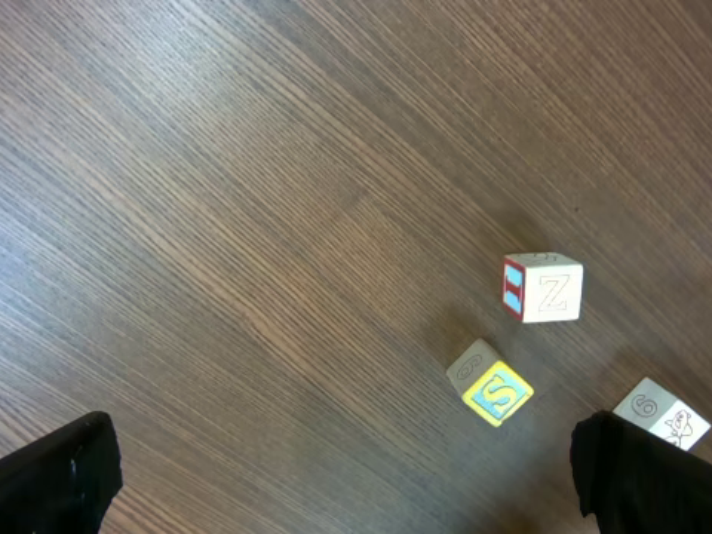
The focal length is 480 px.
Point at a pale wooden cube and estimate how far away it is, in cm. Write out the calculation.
Position in the image: (542, 287)
Opposite edges: (503, 287), (582, 287)
Apparent span = 582 - 503 = 79 px
Real span ~ 3.9 cm
Distance = focal length * real span / apparent span = 480 * 3.9 / 79 = 23.7 cm
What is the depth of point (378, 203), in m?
0.256
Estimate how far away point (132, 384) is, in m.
0.268
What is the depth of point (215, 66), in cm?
23.4
